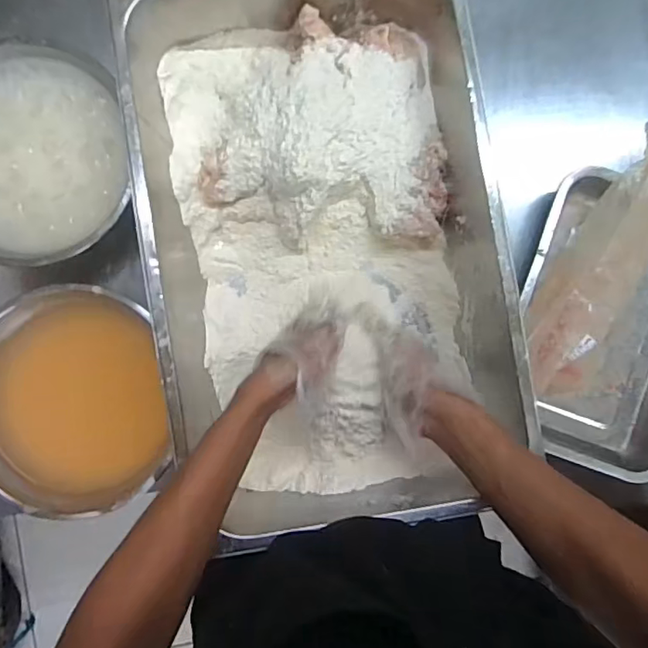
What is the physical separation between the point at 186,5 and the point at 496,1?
363 mm

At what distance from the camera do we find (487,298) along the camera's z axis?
1.720 ft

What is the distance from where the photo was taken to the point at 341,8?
575 millimetres

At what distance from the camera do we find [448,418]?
1.565 feet

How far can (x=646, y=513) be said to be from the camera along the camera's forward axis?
2.529 feet

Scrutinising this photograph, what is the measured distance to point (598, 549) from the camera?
388 millimetres

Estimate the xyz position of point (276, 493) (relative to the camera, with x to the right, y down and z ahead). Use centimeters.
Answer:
(-5.1, 18.0, 57.1)

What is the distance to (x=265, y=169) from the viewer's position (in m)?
0.55

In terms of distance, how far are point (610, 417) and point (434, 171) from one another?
1.147ft

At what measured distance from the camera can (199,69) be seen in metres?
0.57

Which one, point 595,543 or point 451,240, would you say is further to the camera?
point 451,240

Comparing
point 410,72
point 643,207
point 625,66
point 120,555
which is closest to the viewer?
point 120,555

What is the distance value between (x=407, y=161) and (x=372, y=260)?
0.406ft

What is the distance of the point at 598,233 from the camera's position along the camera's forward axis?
0.54 metres

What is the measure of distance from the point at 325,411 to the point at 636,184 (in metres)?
0.37

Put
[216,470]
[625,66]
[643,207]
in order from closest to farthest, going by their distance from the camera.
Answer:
1. [216,470]
2. [643,207]
3. [625,66]

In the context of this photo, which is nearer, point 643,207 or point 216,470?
point 216,470

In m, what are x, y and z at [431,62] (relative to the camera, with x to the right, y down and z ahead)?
(0.115, -0.280, 0.582)

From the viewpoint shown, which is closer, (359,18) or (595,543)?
(595,543)

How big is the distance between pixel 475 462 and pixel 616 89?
488 mm

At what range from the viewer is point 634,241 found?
0.52 m

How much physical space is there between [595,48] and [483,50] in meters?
0.13

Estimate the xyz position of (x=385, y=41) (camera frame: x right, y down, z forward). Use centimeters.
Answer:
(6.4, -29.3, 56.3)
